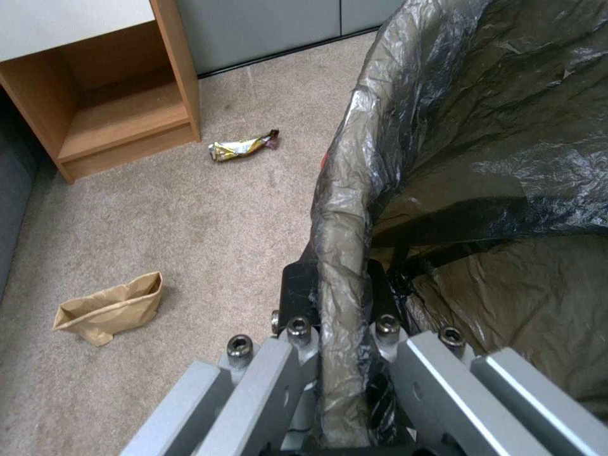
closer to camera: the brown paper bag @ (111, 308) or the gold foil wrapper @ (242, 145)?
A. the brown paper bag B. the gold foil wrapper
A

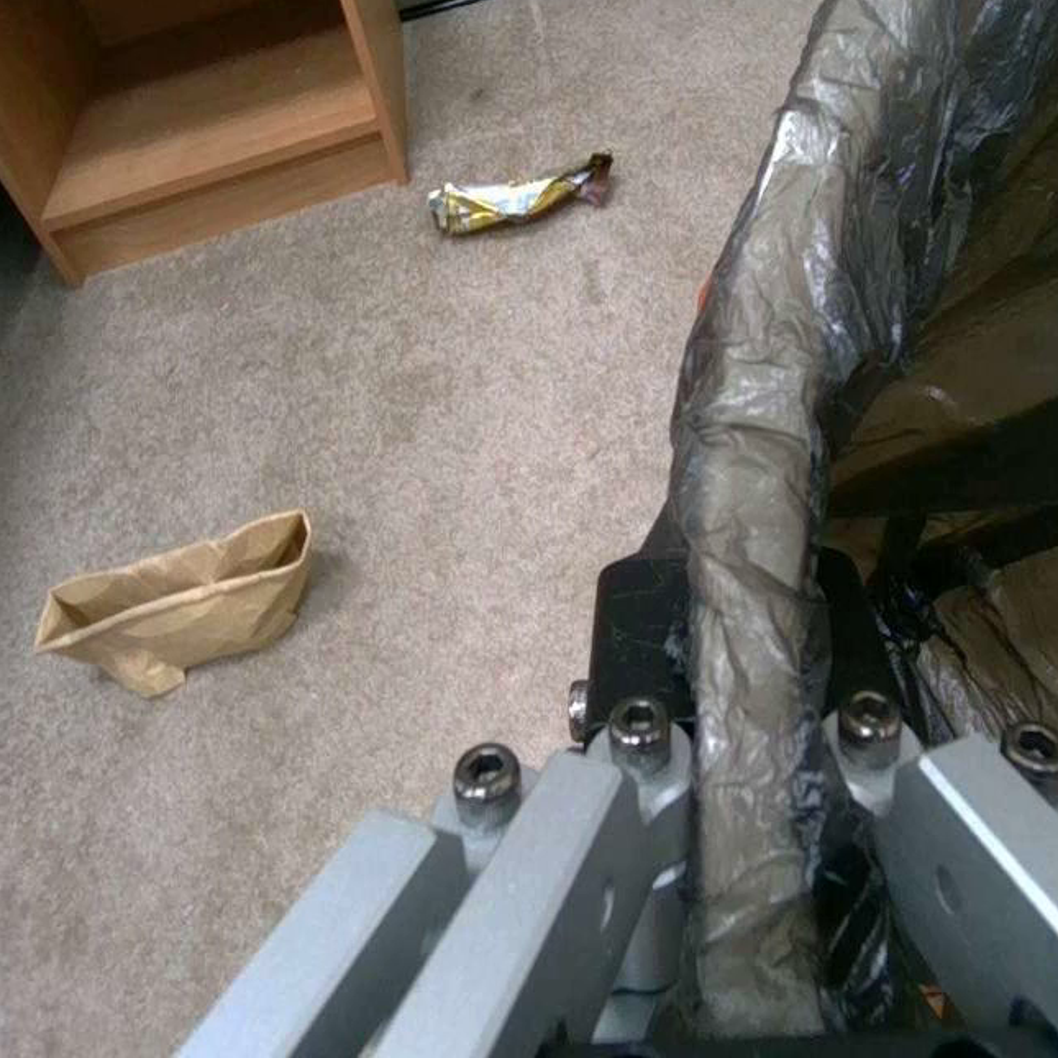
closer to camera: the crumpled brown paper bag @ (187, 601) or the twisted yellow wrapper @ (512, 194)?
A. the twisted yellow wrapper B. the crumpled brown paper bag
B

